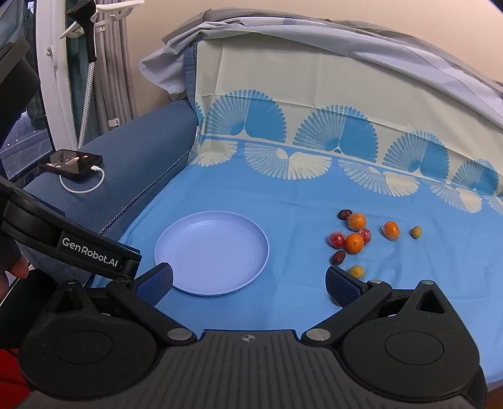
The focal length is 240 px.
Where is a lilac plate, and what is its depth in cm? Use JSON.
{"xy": [215, 253], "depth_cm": 41.0}
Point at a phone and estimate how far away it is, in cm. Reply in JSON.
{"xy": [74, 165], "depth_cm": 34.4}
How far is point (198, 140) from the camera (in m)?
0.730
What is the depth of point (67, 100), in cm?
73.2
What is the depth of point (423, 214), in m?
0.490
